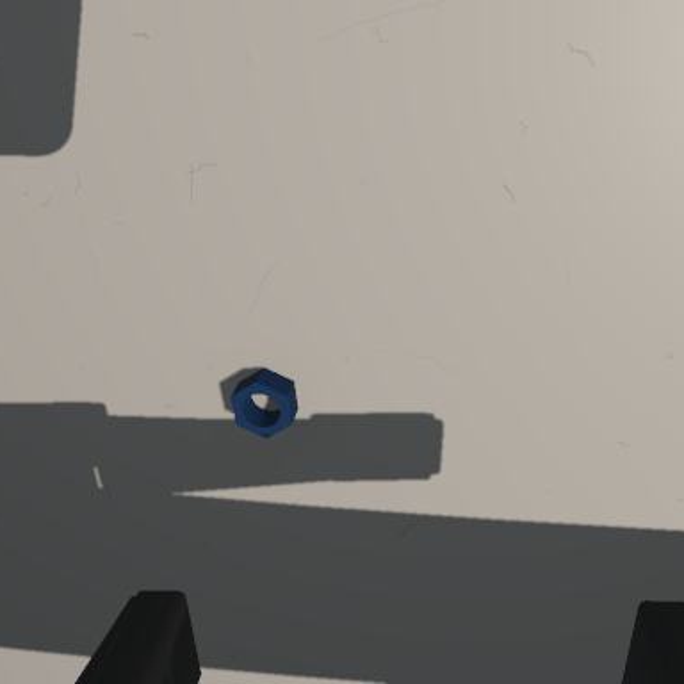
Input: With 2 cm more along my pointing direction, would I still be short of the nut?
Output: yes
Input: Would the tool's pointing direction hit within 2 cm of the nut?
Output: no
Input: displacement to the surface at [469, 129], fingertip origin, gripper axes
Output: right: 1.0 cm / up: 6.9 cm / forward: 5.1 cm
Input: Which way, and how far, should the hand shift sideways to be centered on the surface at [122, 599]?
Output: left: 8.3 cm
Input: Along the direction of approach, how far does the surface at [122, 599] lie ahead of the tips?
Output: 6.1 cm
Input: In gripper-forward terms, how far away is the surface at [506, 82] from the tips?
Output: 5.1 cm
